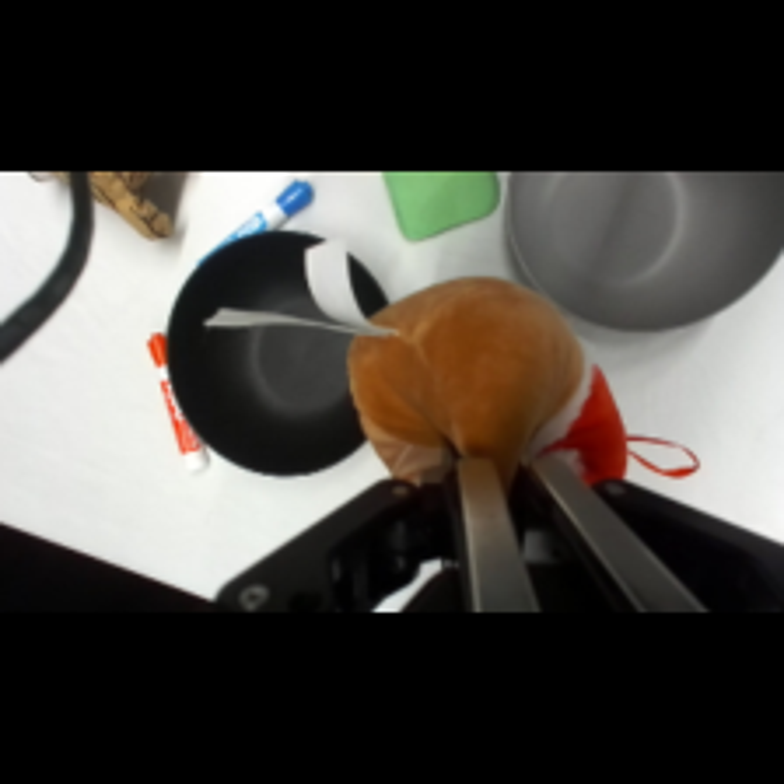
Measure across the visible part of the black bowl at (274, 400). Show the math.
Physical size ≈ 17.3 cm
Opposite edges: (240, 241), (279, 473)
Size in the image = √((279 - 240)² + (473 - 241)²) = 235 px
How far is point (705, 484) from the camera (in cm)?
33.8
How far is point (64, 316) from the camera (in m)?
0.39
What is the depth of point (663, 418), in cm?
33.6
